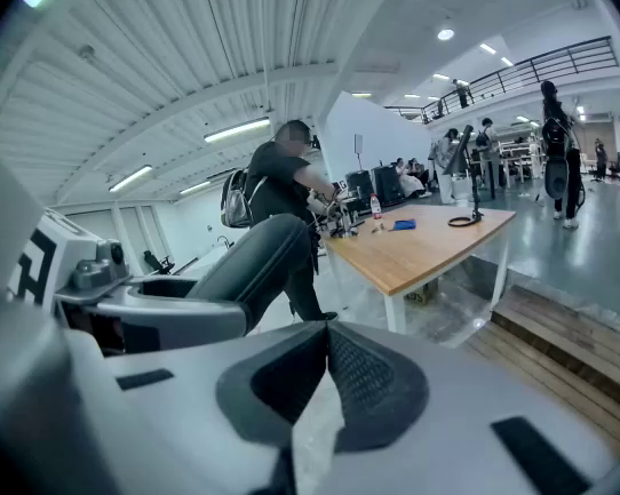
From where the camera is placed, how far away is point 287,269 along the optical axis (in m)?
0.145

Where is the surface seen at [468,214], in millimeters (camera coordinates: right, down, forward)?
(990, -197, 821)

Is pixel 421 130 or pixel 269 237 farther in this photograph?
pixel 421 130

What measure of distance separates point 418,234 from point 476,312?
93.0cm

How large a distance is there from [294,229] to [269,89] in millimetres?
3223

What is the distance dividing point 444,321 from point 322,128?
4.195 metres

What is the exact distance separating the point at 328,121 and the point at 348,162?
1.091 metres

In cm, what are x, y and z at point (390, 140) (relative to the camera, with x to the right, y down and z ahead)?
(228.3, -308.3, 410.3)

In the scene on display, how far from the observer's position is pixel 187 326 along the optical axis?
94 millimetres

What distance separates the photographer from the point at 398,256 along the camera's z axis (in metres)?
0.673

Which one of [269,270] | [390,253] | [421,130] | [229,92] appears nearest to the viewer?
[269,270]

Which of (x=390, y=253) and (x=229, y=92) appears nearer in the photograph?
(x=390, y=253)

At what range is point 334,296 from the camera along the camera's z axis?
6.299 ft

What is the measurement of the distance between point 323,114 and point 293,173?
134.03 inches

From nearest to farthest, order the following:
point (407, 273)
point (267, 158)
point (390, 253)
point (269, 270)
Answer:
point (269, 270) → point (407, 273) → point (390, 253) → point (267, 158)

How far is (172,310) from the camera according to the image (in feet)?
0.286

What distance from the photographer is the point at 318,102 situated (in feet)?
9.213

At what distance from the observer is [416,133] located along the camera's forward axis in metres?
4.359

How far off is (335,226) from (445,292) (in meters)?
1.212

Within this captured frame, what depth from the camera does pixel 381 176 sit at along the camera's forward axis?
3979mm

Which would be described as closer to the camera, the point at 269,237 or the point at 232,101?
the point at 269,237

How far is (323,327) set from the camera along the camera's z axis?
0.099 metres

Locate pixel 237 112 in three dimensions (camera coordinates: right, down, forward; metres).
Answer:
(-1.372, -2.430, 2.530)
